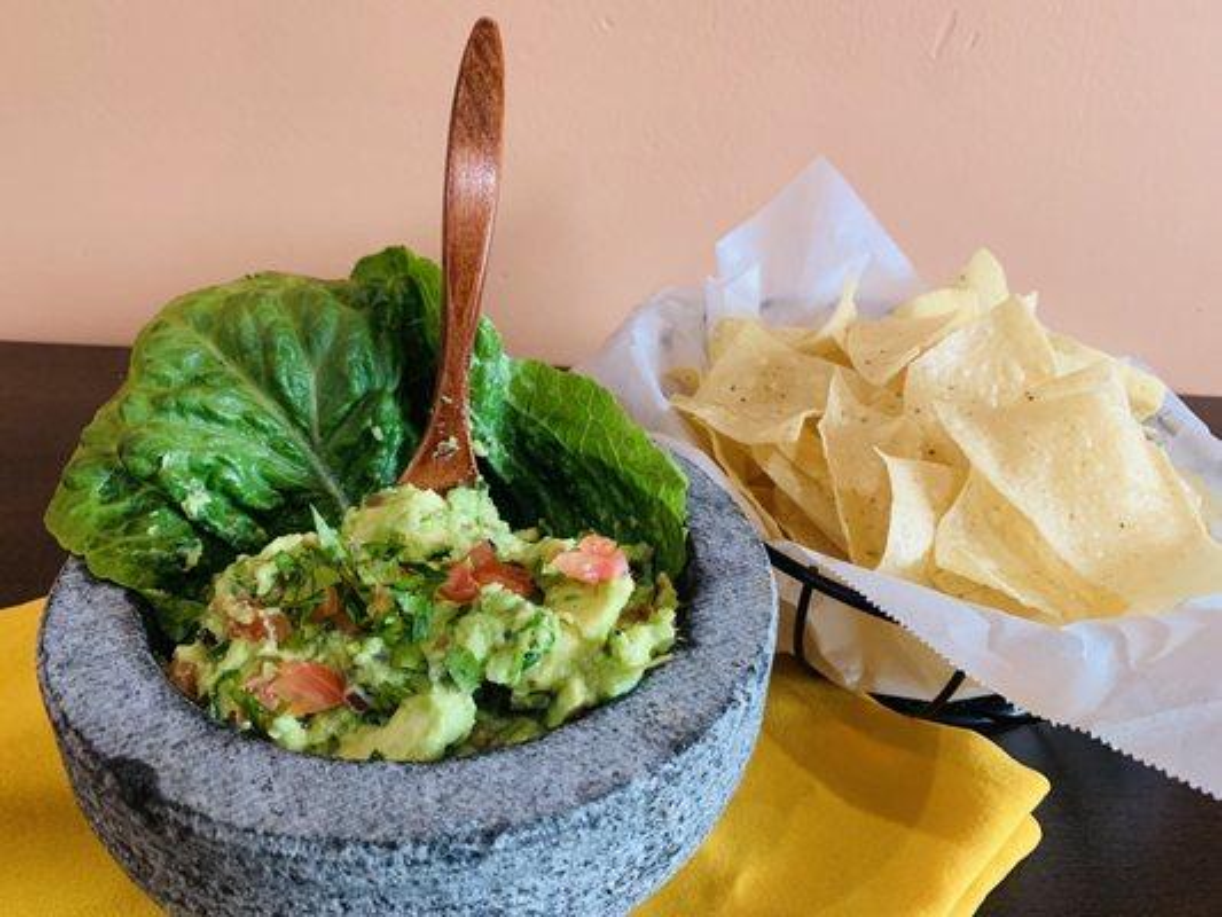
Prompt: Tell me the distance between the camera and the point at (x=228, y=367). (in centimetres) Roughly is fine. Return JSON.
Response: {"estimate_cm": 56}

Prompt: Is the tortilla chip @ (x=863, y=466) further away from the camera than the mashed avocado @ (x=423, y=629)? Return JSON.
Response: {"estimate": true}

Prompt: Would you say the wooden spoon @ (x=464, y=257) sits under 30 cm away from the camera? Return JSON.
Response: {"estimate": false}

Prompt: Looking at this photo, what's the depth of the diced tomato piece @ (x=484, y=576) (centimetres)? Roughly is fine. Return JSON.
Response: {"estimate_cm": 49}

